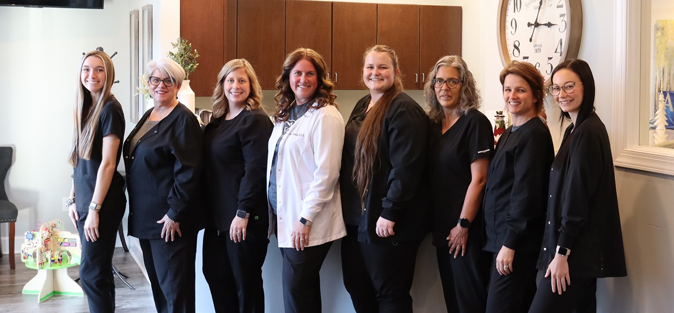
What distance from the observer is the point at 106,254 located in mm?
2768

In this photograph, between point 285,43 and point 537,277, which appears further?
point 285,43

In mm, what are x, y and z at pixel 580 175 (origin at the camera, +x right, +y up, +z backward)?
(790, -60, -1957)

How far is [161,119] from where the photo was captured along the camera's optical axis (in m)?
2.70

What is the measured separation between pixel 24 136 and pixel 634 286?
5010 millimetres

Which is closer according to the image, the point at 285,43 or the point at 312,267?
the point at 312,267

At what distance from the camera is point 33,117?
17.6 ft

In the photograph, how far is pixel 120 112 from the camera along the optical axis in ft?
9.14

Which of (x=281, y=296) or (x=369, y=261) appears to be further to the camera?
(x=281, y=296)

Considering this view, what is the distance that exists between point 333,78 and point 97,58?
2.77 metres

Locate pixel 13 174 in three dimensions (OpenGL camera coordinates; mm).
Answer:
(-2882, -161, -5375)

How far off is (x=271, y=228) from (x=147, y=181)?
594mm

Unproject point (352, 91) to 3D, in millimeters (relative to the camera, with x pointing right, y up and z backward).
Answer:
(143, 612, -5703)

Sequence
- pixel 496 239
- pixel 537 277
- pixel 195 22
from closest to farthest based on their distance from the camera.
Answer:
pixel 496 239 < pixel 537 277 < pixel 195 22

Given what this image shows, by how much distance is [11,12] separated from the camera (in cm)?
523

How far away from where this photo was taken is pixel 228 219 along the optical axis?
8.87 feet

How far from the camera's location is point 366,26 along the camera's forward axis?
5.31m

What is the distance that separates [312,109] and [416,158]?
47cm

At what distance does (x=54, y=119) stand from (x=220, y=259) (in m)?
3.38

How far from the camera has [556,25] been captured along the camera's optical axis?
3.14m

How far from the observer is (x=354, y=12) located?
5258 millimetres

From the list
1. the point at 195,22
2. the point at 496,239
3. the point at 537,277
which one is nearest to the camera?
the point at 496,239

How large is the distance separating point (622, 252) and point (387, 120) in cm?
96
